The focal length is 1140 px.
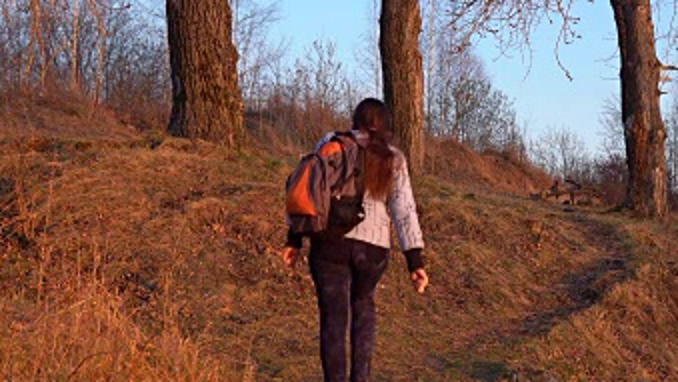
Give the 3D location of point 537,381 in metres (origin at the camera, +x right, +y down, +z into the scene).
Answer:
(1.55, 1.49, 8.86)

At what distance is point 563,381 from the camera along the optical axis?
9361 millimetres

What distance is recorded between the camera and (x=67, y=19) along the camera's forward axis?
27.9ft

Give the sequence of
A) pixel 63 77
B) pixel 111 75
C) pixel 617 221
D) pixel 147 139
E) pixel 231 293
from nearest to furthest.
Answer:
pixel 231 293 → pixel 147 139 → pixel 617 221 → pixel 63 77 → pixel 111 75

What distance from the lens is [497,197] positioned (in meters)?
17.1

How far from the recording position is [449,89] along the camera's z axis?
137ft

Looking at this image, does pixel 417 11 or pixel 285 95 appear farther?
pixel 285 95

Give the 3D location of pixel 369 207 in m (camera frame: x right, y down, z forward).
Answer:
(0.17, 0.09, 6.26)

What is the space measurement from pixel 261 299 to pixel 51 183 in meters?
2.33

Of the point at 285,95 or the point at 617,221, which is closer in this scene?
the point at 617,221

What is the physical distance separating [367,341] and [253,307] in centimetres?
324

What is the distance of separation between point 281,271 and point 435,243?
2266 millimetres

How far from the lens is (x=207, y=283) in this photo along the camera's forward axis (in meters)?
9.95

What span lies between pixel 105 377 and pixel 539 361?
202 inches

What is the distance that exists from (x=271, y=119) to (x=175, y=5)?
1499 centimetres

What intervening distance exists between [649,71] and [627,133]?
37.8 inches

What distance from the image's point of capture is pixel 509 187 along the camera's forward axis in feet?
95.7

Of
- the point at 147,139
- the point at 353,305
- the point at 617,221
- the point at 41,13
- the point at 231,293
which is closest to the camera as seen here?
the point at 353,305

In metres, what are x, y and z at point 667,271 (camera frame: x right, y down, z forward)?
(3.74, 0.92, 12.76)

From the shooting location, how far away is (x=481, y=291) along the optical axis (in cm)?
1133

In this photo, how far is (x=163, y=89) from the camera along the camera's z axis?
110 ft

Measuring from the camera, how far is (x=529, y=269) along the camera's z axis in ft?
40.7
